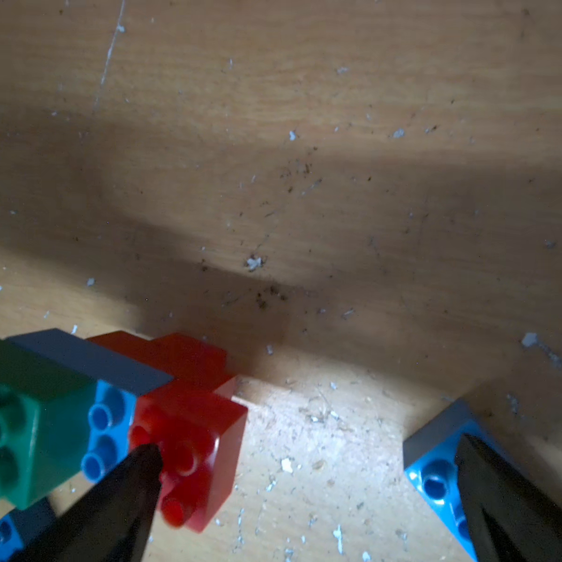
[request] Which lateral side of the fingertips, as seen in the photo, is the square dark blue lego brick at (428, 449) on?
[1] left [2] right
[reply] 2
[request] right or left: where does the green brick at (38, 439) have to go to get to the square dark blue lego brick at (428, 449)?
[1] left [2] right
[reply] 2
